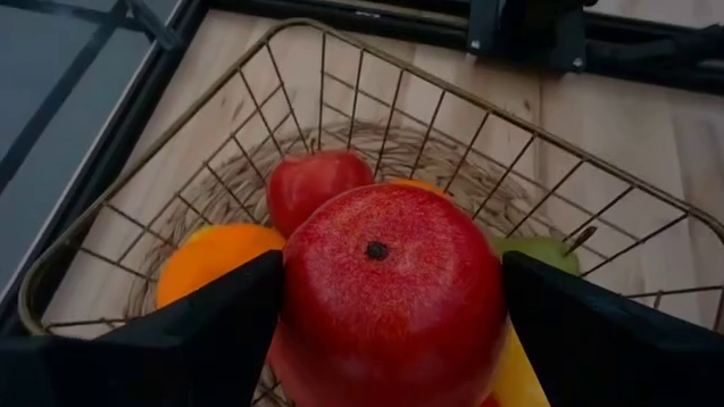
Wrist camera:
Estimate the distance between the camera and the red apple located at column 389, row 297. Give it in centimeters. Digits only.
8.8
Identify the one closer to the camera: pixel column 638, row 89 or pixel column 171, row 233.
pixel column 171, row 233
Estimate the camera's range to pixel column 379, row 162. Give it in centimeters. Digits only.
33.6
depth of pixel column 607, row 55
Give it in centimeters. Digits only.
38.2
